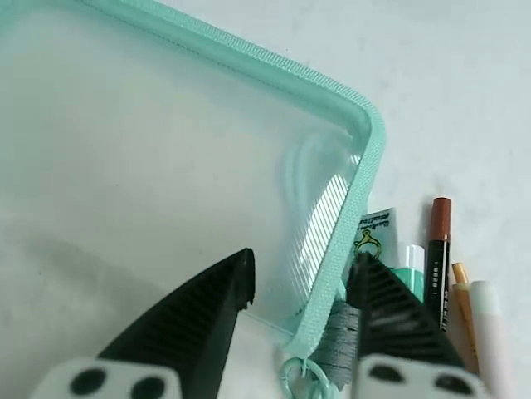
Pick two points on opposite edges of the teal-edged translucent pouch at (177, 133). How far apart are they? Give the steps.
Actual size ≈ 12.9 cm
Edge pixels: (146, 280), (202, 22)
Size in pixels = √((202 − 146)² + (280 − 22)²) = 264 px
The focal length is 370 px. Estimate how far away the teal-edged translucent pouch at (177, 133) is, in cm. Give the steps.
Depth = focal length × actual size / size in pixels = 370 × 12.9 / 264 = 18.1 cm
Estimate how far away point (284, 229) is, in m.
0.183
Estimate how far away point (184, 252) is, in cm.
17.0
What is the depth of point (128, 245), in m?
0.166
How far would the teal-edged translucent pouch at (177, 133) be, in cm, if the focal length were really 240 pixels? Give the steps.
Depth = focal length × actual size / size in pixels = 240 × 12.9 / 264 = 11.7 cm
